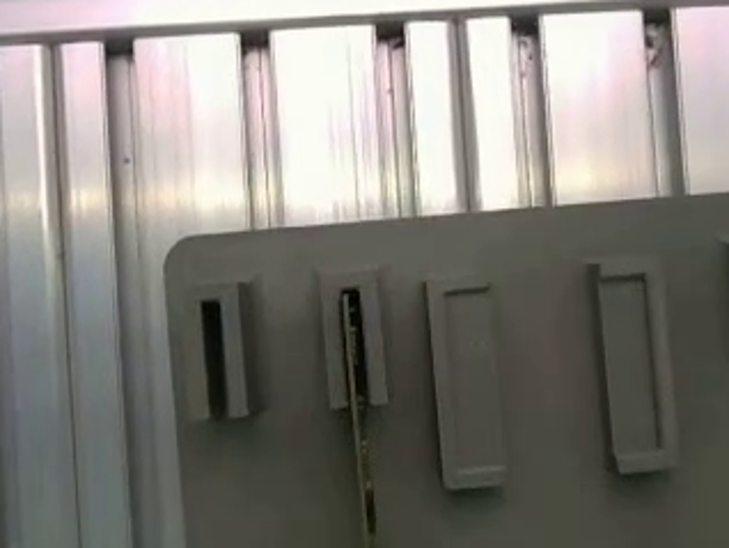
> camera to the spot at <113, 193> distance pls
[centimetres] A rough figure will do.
around 27 centimetres
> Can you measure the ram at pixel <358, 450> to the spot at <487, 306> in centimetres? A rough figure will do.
around 5 centimetres
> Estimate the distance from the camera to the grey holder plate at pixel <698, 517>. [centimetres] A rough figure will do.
around 25 centimetres
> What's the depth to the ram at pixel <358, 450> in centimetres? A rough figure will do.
around 25 centimetres
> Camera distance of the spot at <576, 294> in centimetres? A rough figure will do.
around 25 centimetres
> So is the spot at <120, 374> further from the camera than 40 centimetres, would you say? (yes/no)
no
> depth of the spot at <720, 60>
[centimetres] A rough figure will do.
around 27 centimetres
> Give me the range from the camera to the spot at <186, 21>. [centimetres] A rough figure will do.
around 27 centimetres
